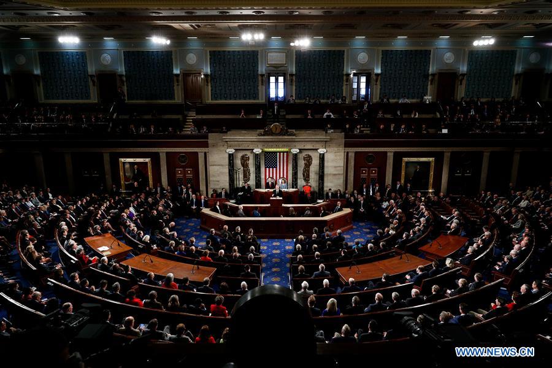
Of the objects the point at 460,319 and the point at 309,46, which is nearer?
the point at 460,319

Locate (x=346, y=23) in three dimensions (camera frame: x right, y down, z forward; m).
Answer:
(3.54, -8.01, 17.36)

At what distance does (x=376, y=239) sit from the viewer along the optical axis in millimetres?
11836

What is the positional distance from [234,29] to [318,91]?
6.55 meters

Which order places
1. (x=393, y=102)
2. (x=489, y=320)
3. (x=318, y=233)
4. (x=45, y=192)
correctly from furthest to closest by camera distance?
1. (x=393, y=102)
2. (x=45, y=192)
3. (x=318, y=233)
4. (x=489, y=320)

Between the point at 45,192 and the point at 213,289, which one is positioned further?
the point at 45,192

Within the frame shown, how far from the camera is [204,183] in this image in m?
18.9

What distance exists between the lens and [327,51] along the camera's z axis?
2194 cm

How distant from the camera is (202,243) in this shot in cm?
1329

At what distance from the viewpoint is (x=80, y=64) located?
22312 millimetres

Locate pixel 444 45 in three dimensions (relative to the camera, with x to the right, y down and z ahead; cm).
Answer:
(1049, -862, 2164)

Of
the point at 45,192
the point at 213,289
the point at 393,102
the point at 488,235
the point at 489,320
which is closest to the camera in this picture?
the point at 489,320

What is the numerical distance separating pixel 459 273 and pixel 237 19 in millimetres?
13918

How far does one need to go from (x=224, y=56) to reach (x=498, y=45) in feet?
56.5

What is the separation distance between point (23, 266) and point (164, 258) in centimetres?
339

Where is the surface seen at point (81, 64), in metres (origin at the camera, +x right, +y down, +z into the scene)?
(-12.51, -7.70, 22.31)

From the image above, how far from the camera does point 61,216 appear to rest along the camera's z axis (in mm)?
13203

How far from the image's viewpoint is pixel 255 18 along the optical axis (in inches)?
630

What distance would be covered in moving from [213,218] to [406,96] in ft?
50.0

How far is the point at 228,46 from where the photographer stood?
21875mm

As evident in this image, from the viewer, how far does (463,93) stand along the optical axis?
2230cm

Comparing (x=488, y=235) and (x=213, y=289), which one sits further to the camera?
(x=488, y=235)

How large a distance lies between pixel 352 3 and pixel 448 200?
9.72m
